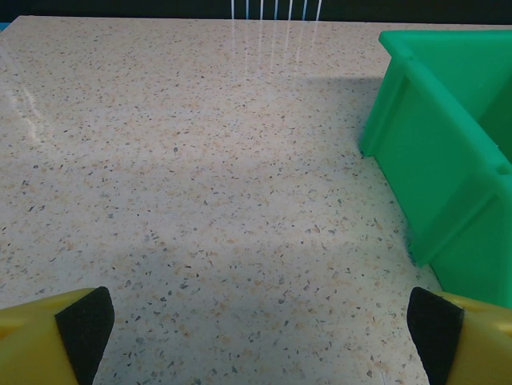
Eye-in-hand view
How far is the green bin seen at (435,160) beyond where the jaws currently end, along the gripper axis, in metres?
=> Approx. 0.090 m.
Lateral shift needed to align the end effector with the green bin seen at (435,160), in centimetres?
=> About 9.3 cm to the right.
